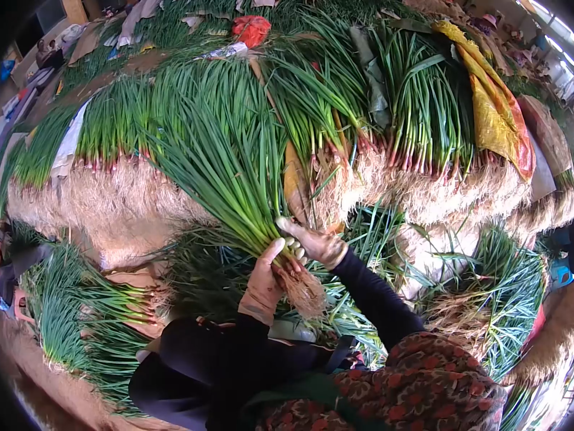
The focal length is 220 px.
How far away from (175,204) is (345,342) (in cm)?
54.5

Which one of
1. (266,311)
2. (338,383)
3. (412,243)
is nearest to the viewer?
(338,383)

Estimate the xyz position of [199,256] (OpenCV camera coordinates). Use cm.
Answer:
(-27.6, 12.9, 64.9)

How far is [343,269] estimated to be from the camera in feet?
1.313

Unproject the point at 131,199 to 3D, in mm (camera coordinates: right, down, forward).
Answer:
(-466, -48, 540)

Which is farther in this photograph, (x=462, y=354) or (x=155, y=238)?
(x=155, y=238)

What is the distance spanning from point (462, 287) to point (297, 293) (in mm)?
617

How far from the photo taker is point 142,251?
0.755 m

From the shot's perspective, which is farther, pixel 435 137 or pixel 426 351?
pixel 435 137

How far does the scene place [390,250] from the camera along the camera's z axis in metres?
0.661

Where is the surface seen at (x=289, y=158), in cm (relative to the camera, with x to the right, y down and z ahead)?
(0.7, -15.7, 59.7)

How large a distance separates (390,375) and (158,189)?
24.51 inches

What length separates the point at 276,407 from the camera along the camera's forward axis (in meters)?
0.214

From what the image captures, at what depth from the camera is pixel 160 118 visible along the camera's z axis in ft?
1.726

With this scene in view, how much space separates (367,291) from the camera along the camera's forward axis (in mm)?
367

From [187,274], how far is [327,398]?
0.624 meters

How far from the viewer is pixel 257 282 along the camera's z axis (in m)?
0.371

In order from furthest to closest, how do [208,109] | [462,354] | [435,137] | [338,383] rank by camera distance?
[208,109] → [435,137] → [338,383] → [462,354]

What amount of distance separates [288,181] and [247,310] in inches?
13.98

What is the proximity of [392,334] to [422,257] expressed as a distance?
0.368 metres

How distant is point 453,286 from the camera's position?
1.889ft

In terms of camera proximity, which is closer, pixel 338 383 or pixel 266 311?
pixel 338 383

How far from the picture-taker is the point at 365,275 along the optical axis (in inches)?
14.88
